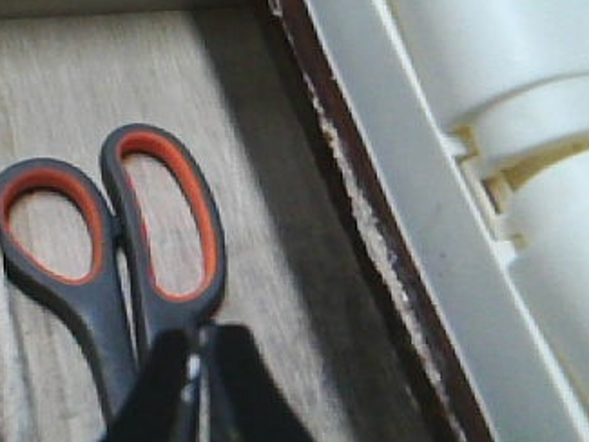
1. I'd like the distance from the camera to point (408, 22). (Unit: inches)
Maybe 8.4 inches.
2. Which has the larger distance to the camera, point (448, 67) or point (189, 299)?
Probably point (189, 299).
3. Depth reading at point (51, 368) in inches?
The camera is 10.3 inches from point (51, 368).
